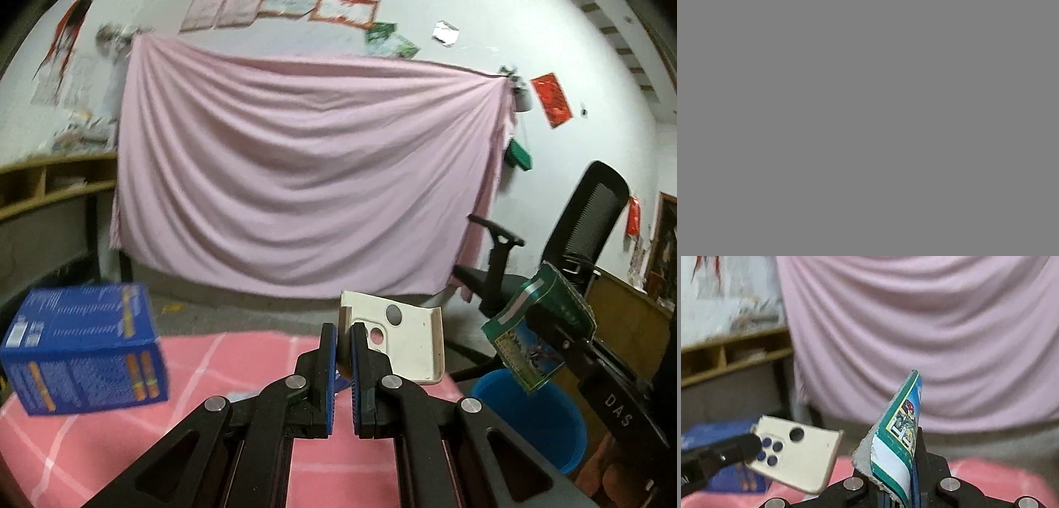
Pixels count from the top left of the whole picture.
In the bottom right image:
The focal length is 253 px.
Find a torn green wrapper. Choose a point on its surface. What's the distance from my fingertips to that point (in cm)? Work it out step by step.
Where the fingertips would meet: pixel (899, 438), depth ≈ 12.9 cm
Torn green wrapper: pixel (899, 445), depth ≈ 9.5 cm
Ahead = object depth - fingertip depth = 9.5 - 12.9 = -3.4 cm
Right of the fingertips ≈ 0.0 cm
Down from the fingertips ≈ -0.7 cm
Straight-line distance = √(ahead² + right² + down²) = √((-3.4)² + 0.0² + (-0.7)²) = 3.5 cm
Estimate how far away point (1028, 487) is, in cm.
27.5
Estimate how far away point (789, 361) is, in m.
1.463
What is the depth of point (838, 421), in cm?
141.3
